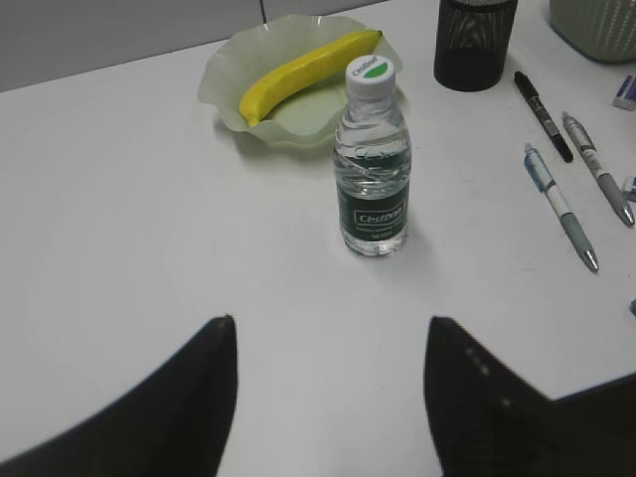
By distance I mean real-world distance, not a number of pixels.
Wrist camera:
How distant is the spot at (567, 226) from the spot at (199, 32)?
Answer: Best guess: 51.3 cm.
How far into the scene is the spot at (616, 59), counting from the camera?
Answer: The spot at (616, 59) sits about 53.7 cm away.
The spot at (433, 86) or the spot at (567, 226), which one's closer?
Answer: I'd say the spot at (567, 226).
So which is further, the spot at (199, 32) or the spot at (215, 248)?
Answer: The spot at (199, 32) lies farther out.
